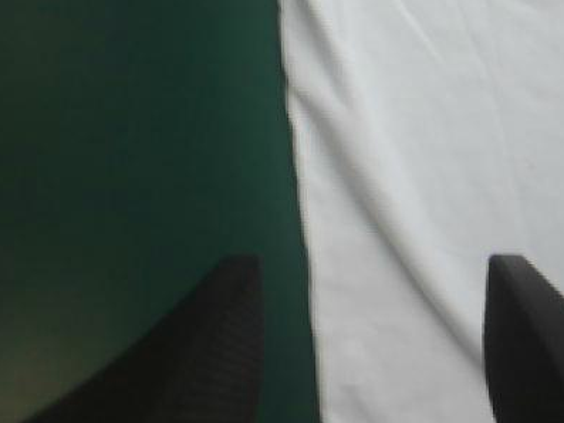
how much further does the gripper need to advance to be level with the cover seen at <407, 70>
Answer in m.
The axial distance from the jaws to the cover seen at <407, 70> is 0.25 meters.
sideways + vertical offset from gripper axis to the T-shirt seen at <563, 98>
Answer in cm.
The alignment correction needed for the T-shirt seen at <563, 98> in the tool frame is 10 centimeters right and 5 centimeters down.
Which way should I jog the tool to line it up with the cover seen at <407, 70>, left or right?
To line up with the cover seen at <407, 70>, the gripper must shift right.
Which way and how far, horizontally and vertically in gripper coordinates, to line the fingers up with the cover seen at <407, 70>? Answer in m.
To line the gripper up with the cover seen at <407, 70> in its own frame, it should move 0.02 meters right and 0.03 meters down.
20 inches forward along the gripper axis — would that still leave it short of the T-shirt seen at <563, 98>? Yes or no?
no
